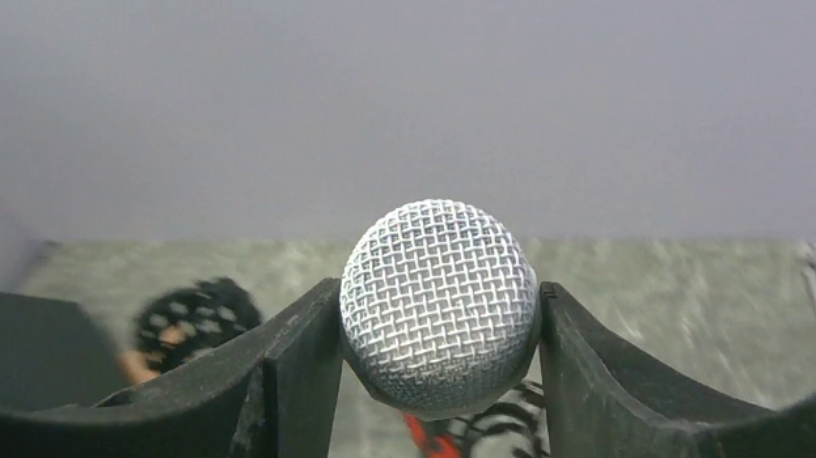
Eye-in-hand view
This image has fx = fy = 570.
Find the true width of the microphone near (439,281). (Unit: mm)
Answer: 45 millimetres
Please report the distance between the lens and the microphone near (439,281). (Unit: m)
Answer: 0.125 metres
